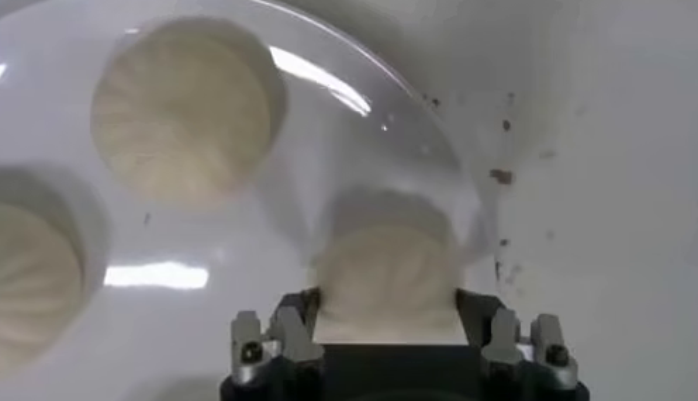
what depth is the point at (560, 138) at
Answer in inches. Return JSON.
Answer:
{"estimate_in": 10.5}
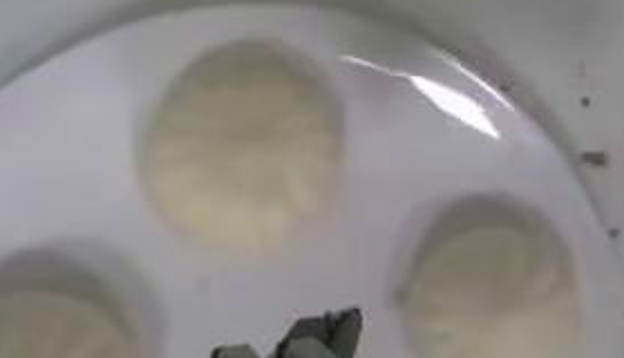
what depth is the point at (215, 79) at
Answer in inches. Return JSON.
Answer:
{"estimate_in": 12.7}
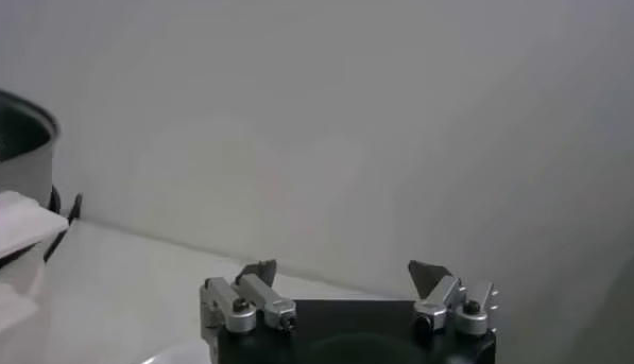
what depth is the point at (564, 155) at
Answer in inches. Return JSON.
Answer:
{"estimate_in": 17.8}
